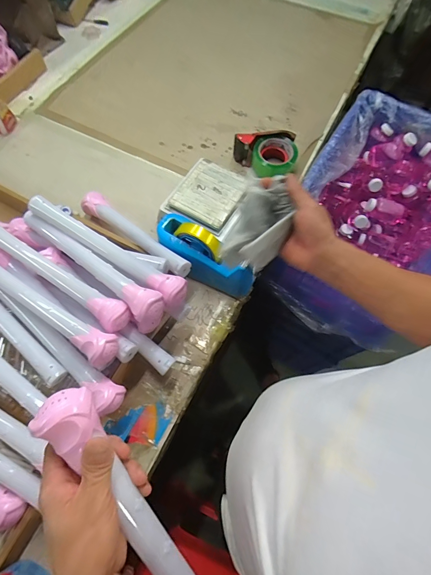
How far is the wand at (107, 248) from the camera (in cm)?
54.5
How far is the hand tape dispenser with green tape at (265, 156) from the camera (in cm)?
77.4
